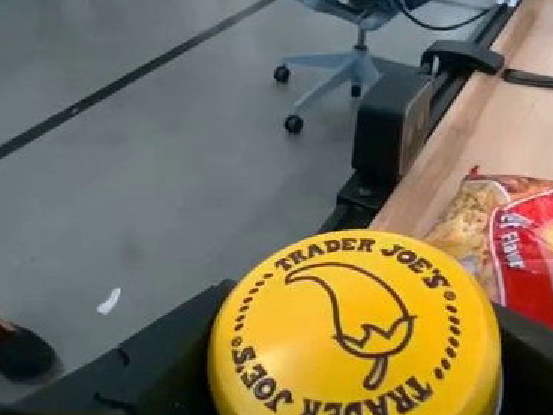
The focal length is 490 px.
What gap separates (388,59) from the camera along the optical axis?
2077 millimetres

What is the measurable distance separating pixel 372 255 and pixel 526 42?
42.8cm

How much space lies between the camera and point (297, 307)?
7.7 cm

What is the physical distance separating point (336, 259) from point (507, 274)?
98 millimetres

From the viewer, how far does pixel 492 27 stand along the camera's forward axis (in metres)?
0.448

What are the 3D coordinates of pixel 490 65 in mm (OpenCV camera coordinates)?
(169, -112, 379)

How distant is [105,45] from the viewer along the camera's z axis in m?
2.335

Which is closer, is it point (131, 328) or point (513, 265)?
point (513, 265)

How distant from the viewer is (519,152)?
1.001 ft

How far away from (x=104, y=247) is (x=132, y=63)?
1.124 metres

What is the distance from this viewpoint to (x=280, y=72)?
2.092 metres

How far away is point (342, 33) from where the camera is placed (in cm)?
243.7

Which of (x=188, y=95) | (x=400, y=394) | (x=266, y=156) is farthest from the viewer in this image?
(x=188, y=95)

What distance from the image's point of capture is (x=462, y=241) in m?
0.183

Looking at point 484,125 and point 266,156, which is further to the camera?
point 266,156

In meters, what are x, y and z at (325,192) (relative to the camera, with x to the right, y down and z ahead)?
(0.158, -0.046, 1.543)

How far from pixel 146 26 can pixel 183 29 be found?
19.5 centimetres

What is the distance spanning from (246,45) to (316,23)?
0.437 meters

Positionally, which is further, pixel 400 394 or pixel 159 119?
pixel 159 119

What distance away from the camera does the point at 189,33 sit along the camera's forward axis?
244.3 centimetres

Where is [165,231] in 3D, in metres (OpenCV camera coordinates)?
(-0.320, 0.070, 1.421)

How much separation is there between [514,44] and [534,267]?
0.340m

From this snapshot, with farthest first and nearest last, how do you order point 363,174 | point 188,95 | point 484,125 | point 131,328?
point 188,95 → point 131,328 → point 484,125 → point 363,174
